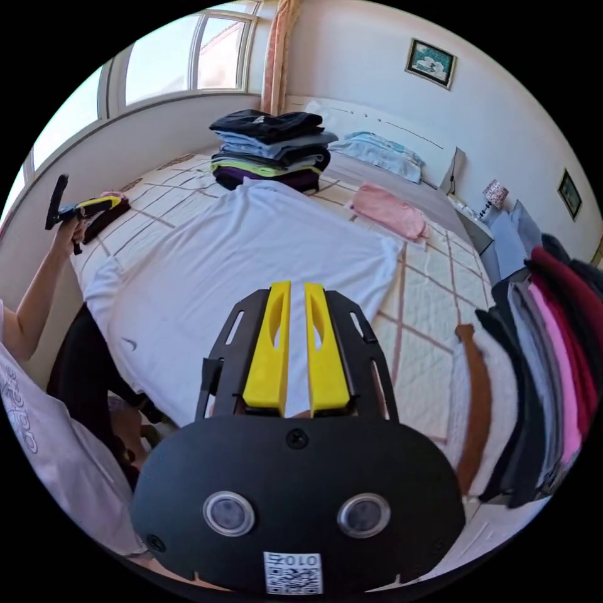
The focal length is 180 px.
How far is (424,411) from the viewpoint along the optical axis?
0.213 meters

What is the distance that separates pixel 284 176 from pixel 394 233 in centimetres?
36.7

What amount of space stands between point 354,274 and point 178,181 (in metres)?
0.824

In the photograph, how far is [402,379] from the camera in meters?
0.240

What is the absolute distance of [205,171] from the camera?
1.930 ft

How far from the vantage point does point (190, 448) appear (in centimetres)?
3.8

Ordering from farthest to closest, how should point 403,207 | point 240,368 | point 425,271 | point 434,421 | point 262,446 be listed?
1. point 403,207
2. point 425,271
3. point 434,421
4. point 240,368
5. point 262,446

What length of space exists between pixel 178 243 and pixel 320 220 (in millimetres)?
354

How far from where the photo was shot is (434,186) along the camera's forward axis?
102.2 centimetres

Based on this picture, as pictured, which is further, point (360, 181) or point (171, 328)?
point (360, 181)

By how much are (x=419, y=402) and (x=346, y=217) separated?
0.486 meters

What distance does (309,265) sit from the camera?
336 mm

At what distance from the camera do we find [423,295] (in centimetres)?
34.2

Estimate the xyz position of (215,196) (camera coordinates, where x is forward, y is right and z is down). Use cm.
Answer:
(46.1, -27.3, -35.4)

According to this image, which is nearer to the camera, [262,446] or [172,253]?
[262,446]

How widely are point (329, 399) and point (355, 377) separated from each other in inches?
0.57

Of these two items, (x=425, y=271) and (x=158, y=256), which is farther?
(x=425, y=271)

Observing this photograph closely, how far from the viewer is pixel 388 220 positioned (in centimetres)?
44.7

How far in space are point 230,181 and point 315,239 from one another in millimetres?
407

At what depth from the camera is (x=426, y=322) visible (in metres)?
0.305

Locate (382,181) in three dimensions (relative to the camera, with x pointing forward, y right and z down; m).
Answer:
(0.763, 0.452, -0.691)

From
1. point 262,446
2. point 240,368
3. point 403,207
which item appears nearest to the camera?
point 262,446

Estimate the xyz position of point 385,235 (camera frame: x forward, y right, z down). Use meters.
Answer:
(0.437, 0.237, -0.200)
